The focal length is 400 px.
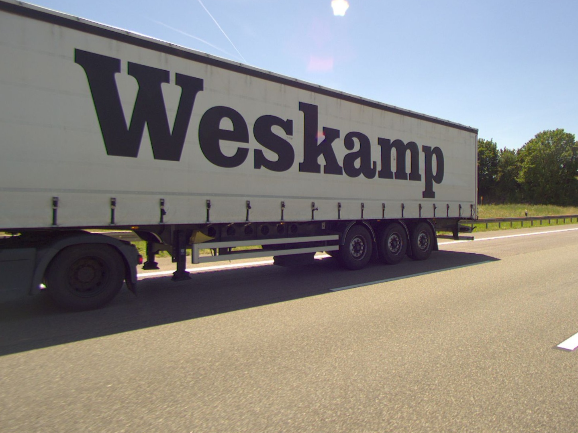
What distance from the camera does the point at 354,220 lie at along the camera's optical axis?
31.3 ft

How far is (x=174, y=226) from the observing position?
6752 millimetres

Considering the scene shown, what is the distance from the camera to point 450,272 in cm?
880

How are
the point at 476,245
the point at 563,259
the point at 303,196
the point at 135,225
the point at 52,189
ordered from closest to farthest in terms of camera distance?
the point at 52,189, the point at 135,225, the point at 303,196, the point at 563,259, the point at 476,245

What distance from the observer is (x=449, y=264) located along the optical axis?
9976mm

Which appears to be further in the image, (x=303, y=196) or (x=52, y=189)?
(x=303, y=196)

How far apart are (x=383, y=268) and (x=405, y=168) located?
2.77 m

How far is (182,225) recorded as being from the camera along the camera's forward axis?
7164 millimetres

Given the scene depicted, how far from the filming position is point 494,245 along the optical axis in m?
14.7

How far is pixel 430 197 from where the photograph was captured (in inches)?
436

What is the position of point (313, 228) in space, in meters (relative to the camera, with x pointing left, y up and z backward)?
(-0.59, -0.27, -9.20)

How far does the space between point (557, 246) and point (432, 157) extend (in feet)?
22.1

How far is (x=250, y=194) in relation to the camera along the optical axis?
24.6 ft

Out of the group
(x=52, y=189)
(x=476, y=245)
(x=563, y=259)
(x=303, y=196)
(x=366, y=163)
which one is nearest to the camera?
(x=52, y=189)

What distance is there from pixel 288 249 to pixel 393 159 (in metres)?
3.92

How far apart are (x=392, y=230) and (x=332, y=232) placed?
174 cm

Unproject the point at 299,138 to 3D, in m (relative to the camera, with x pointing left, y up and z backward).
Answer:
(-0.23, 1.57, -8.26)

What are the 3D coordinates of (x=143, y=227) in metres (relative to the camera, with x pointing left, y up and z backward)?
(2.40, -0.17, -6.84)

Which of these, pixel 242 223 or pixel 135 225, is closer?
pixel 135 225

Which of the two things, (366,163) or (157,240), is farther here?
(366,163)

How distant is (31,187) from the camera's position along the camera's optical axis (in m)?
5.49

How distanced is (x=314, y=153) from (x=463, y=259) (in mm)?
5628

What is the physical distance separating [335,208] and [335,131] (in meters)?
1.68
